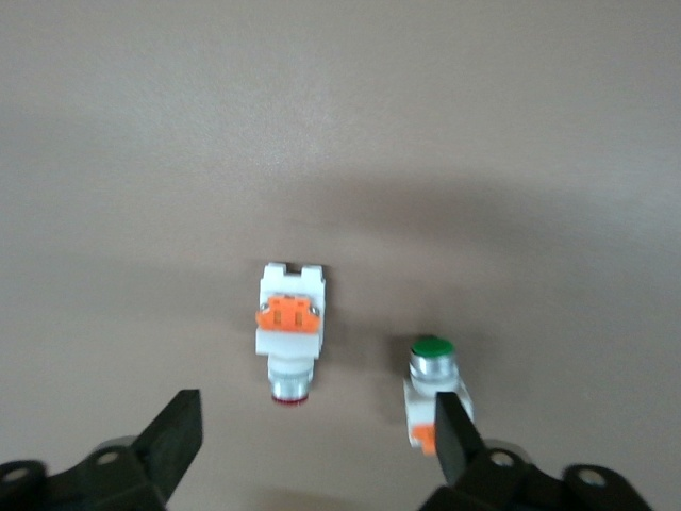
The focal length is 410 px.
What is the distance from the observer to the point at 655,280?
0.799 ft

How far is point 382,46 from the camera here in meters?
0.224

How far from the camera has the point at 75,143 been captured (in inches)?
9.59

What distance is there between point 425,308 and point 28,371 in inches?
10.62

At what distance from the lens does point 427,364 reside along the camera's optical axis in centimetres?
23.7

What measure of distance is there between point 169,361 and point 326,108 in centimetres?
19.0

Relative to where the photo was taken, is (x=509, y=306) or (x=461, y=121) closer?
(x=461, y=121)

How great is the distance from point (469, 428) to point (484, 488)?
0.030m

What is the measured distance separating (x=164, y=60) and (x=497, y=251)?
22.2 centimetres

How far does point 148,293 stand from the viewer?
262 mm

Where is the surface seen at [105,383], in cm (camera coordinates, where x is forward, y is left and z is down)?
(27.7, 16.1, 8.4)

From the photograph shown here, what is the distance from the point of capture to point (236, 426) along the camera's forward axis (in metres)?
0.280

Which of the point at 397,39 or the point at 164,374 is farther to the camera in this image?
the point at 164,374

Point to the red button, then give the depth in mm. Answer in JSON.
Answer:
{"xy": [288, 333], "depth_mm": 234}

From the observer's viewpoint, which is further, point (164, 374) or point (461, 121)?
point (164, 374)

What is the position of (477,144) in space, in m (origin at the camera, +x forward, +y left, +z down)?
(0.233, -0.075, -0.066)

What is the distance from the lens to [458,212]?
0.791 ft

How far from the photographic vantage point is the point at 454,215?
0.793ft
